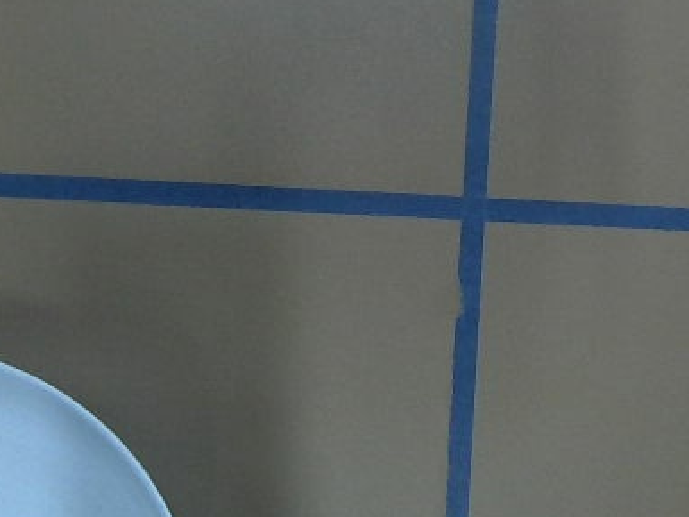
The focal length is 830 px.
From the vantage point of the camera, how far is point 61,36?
13.84 inches

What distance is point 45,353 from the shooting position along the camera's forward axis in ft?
1.151

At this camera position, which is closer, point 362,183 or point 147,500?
point 147,500

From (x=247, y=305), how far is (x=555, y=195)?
5.37 inches

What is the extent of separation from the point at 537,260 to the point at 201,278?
0.461 ft

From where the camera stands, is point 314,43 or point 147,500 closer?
point 147,500

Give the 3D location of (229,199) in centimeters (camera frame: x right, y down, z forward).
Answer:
(-4.7, -2.4, 34.7)

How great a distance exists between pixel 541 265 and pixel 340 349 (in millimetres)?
91

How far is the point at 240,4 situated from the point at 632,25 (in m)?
0.164

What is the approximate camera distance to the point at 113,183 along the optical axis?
35.0cm

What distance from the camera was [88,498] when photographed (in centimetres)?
33.5

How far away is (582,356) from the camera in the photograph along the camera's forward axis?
0.341 metres

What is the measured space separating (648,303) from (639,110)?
3.20 inches

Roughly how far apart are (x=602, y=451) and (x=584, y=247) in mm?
86

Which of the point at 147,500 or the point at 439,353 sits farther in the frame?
the point at 439,353

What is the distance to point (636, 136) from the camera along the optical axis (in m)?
0.342

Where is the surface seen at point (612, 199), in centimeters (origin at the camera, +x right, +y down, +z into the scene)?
(11.3, -2.5, 34.2)

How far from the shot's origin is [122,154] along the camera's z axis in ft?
1.147

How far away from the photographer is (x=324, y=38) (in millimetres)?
348

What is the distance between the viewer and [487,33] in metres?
0.345

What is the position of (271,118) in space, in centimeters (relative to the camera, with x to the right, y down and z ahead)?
(-3.0, -5.8, 34.8)
